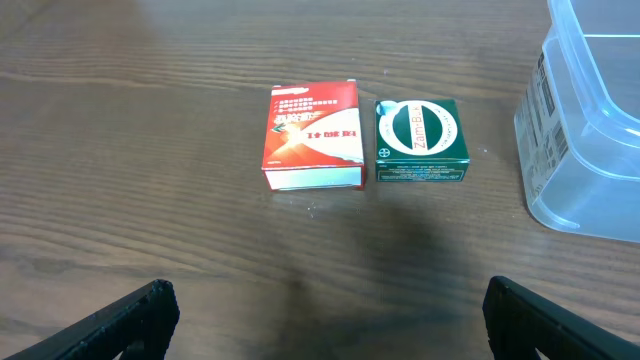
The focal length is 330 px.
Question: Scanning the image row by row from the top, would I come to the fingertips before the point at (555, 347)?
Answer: yes

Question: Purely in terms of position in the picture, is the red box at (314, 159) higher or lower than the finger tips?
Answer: higher

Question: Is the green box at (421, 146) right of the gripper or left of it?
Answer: right

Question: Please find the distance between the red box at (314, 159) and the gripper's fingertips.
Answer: 140 mm

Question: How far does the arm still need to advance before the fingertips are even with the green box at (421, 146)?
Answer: 144 mm

